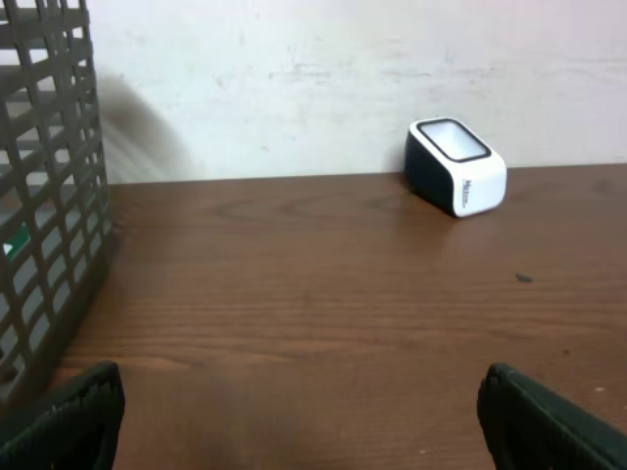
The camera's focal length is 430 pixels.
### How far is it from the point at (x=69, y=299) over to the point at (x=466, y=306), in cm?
About 33 cm.

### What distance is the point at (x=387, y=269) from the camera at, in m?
About 0.42 m.

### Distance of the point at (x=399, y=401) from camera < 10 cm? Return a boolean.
False

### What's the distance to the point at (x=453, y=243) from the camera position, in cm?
About 47 cm.

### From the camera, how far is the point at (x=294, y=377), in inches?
About 12 in.

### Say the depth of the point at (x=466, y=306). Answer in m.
About 0.38 m.

